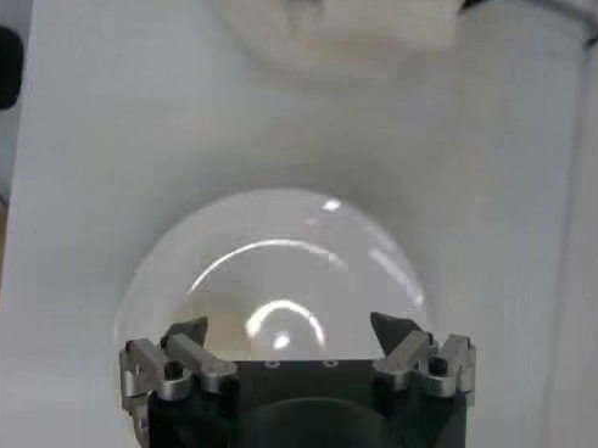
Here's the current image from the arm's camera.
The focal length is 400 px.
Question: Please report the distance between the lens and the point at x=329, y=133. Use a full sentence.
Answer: Seen from the camera, the point at x=329, y=133 lies at a depth of 41.9 cm.

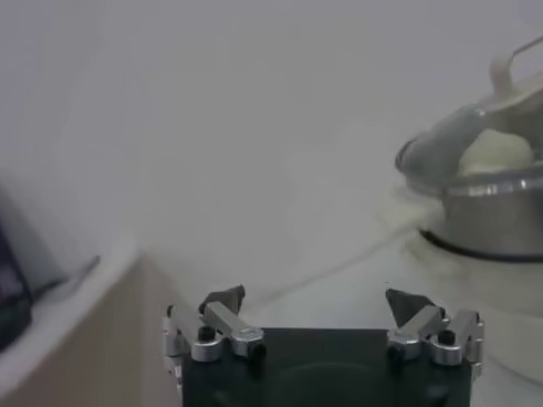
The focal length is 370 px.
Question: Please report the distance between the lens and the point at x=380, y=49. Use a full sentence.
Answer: Seen from the camera, the point at x=380, y=49 lies at a depth of 57.6 cm.

